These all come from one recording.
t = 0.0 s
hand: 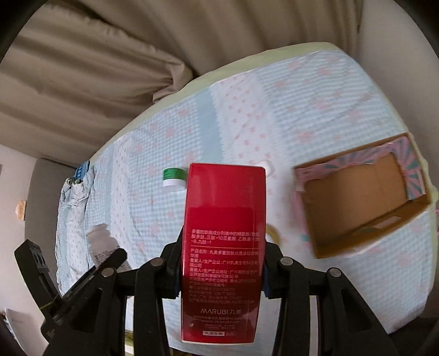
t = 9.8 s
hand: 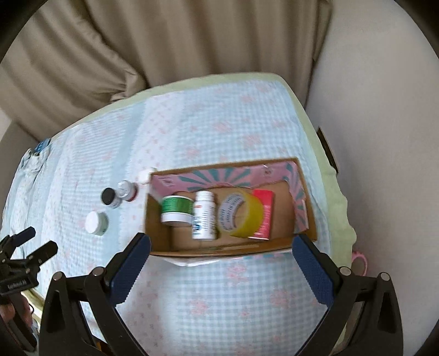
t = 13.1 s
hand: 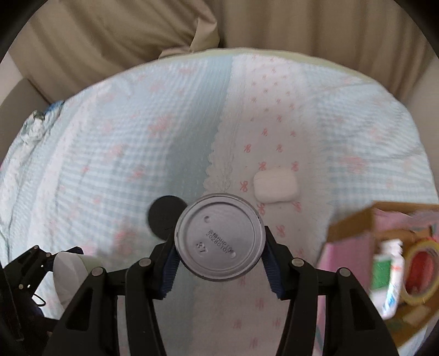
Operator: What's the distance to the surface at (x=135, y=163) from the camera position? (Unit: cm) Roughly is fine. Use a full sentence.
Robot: As far as I can tell, the surface at (x=135, y=163) is 26 cm from the camera.
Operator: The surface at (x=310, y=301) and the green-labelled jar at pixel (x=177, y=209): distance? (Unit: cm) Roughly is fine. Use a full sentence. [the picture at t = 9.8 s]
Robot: The green-labelled jar at pixel (x=177, y=209) lies at a distance from the surface at (x=310, y=301) of about 37 cm.
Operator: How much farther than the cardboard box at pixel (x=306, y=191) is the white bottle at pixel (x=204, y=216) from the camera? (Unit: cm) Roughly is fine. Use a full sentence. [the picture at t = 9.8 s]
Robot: The difference in camera distance, the white bottle at pixel (x=204, y=216) minus the cardboard box at pixel (x=306, y=191), is 7 cm.
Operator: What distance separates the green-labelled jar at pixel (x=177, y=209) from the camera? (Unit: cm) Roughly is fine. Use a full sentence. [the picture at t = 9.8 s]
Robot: From where the picture was taken, the green-labelled jar at pixel (x=177, y=209) is about 34 cm away.
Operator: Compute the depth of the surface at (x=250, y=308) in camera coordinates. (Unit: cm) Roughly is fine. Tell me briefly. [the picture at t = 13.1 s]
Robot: The depth of the surface at (x=250, y=308) is 16 cm.
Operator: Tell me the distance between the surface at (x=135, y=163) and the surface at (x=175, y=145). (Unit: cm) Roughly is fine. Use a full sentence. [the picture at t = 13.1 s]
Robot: A string stretched from the surface at (x=135, y=163) to the surface at (x=175, y=145) would measure 8 cm.
